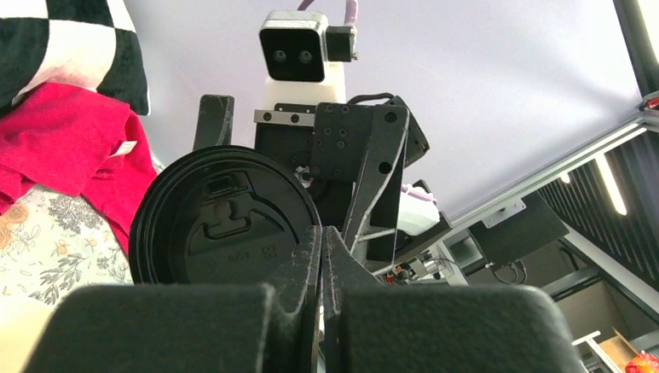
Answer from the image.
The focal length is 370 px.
### Estimate depth: the spot at pixel [360, 206].
7.6 in

### What's the z-distance of the spot at pixel [388, 113] from the camera?
8.8 in

### What is the depth value of the spot at pixel [273, 269]?
6.6 in

### How much distance separates the camera from the spot at pixel [109, 14]?
21.6 in

### Say the depth of the spot at pixel [629, 156].
123.2 in

### Is the spot at pixel [481, 201] or the spot at pixel [604, 302] the nearer one?
the spot at pixel [481, 201]

### How far from the spot at pixel [273, 269] is the spot at pixel [604, 302]?
192.5 in

### How far is it from the spot at pixel [360, 206] over to the spot at pixel [481, 201]?
30.9 in

